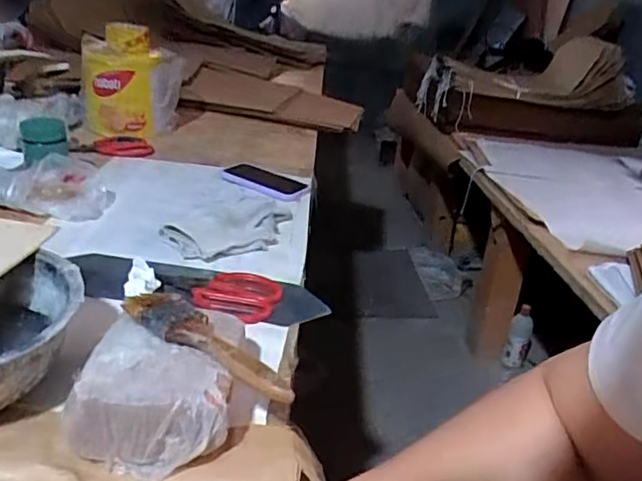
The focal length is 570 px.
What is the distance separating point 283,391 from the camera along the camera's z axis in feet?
1.406

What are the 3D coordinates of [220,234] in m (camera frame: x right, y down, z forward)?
(-0.138, -0.008, 0.785)

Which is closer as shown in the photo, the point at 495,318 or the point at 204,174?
the point at 204,174

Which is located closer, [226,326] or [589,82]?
[226,326]

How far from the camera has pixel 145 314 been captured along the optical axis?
489 mm

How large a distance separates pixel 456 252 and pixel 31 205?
1695 mm

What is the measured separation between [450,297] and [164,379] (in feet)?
5.571

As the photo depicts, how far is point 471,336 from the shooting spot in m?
1.760

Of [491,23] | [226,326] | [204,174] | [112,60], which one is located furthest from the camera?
[491,23]

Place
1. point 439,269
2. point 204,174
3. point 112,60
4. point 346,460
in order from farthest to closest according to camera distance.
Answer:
point 439,269
point 346,460
point 112,60
point 204,174

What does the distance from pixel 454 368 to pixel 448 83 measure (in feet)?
3.111

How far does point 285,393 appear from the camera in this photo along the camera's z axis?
0.428 m

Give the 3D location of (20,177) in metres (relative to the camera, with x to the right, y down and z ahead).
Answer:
(-0.439, -0.093, 0.839)

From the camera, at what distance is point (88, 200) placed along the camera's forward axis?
0.871 meters

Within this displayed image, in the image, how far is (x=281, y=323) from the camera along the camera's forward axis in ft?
2.069

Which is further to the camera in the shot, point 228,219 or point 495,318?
point 495,318

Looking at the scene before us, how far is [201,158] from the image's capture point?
1.229 meters

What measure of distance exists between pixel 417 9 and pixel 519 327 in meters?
1.581

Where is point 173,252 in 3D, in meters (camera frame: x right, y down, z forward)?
(-0.198, 0.016, 0.769)

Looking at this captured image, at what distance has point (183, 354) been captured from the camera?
1.546ft

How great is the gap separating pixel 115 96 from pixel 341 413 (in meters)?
1.098

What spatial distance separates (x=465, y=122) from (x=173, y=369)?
5.044 ft

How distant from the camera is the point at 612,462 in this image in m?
0.341
